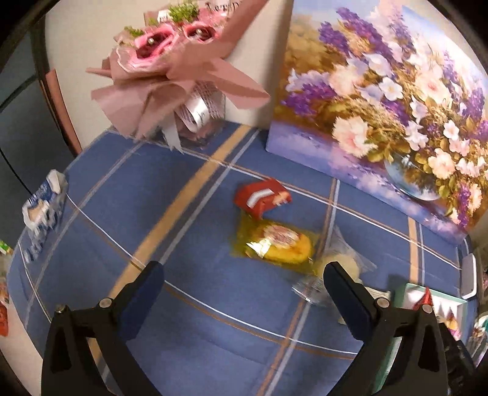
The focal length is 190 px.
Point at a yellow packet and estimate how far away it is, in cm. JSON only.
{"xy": [283, 245], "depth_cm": 21.9}
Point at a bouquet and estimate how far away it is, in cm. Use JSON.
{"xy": [166, 68], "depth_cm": 17.6}
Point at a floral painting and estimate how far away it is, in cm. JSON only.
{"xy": [380, 103], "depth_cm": 20.9}
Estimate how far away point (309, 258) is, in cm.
21.9
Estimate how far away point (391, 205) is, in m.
0.308
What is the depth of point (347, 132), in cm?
27.2
